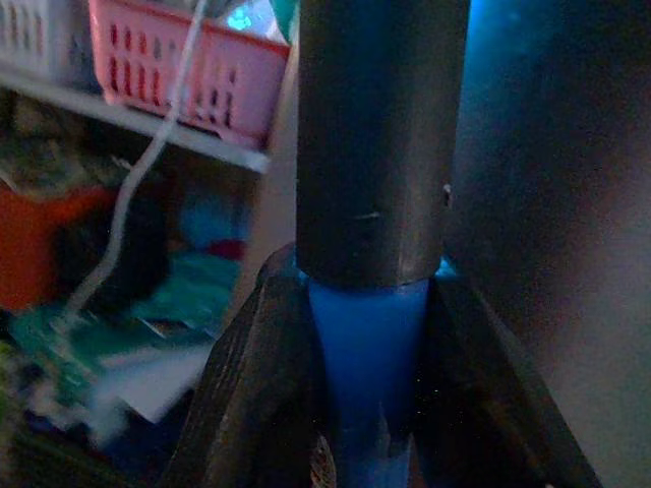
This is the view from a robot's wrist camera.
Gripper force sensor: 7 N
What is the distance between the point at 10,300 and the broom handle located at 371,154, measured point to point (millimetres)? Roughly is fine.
730 millimeters.
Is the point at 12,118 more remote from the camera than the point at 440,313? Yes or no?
Yes.
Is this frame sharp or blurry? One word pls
Blurry
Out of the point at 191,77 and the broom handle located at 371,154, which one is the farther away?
The point at 191,77.
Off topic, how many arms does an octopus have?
An octopus has eight arms.
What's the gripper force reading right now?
The gripper force sensor reads 7 N.
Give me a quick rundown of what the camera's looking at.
A dark cylindrical pole with a blue section at its lower end sits between two black gripper fingers. On the left there's a shelf holding plastic baskets, with a pale cord hanging down and a jumble of items underneath. The right side is mostly a plain dark surface.
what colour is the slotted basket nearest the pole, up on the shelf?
Pink
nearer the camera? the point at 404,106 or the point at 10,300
The point at 404,106.
